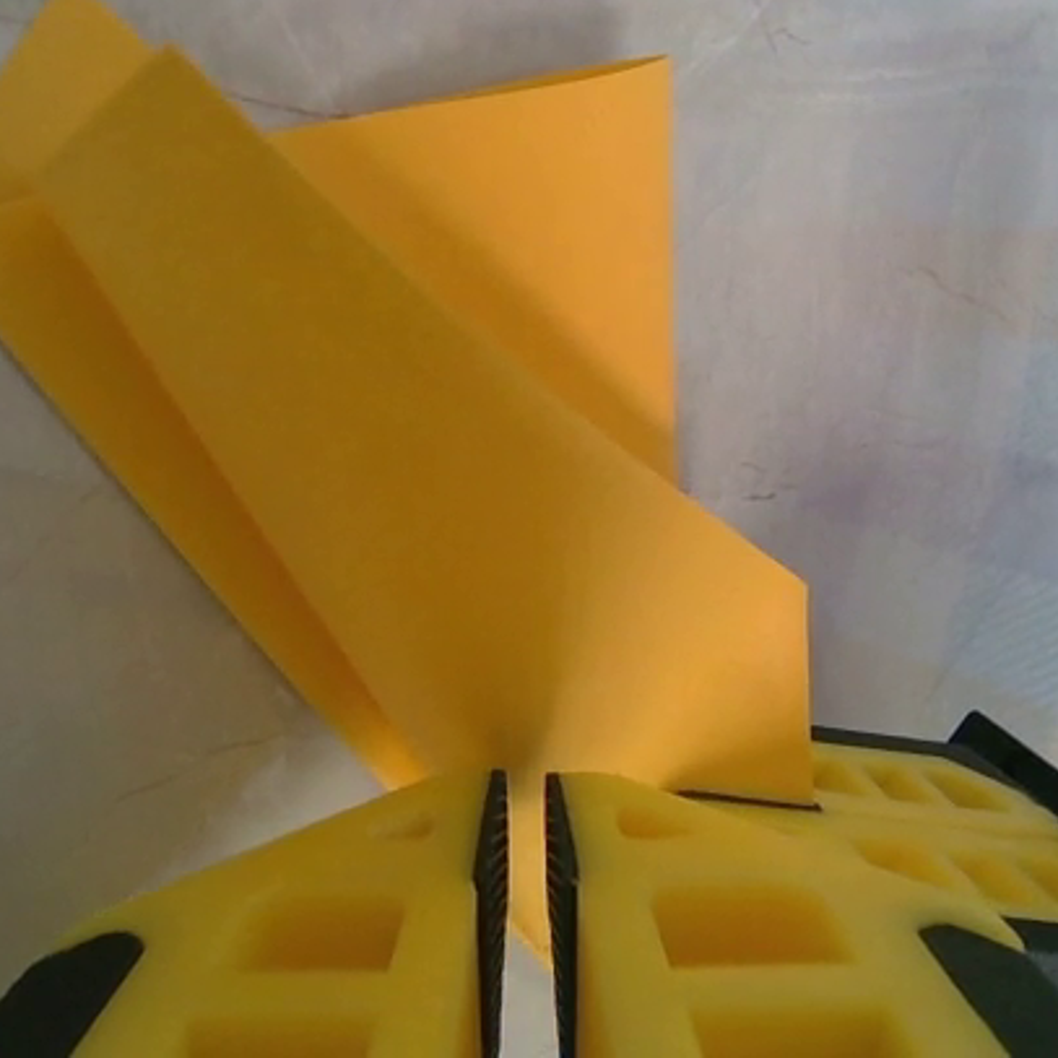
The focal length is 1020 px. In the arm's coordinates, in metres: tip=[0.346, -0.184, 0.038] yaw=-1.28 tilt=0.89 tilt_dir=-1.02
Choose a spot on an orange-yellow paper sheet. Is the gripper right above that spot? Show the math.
Orange-yellow paper sheet: at (362, 349)
Where the gripper would land: (388, 753)
Error right in the picture ≈ -0.009 m
Error up in the picture ≈ 0.043 m
Picture right, in the arm's axes = (cos(yaw), sin(yaw)) = (cos(-1.28), sin(-1.28)) = (0.287, -0.958)
Picture up, in the arm's axes = (-sin(yaw), cos(yaw)) = (0.958, 0.287)
Move = error right × picture right + error up × picture up = -0.009 × (0.287, -0.958) + 0.043 × (0.958, 0.287) = (0.039, 0.021) m
Goal = tip + move = (0.346, -0.184) + (0.039, 0.021) = (0.385, -0.163) m
Distance to move = √(0.039² + 0.021²) = 0.044 m
Lined up (within 0.02 m)? 0.044 ≥ 0.02, so no
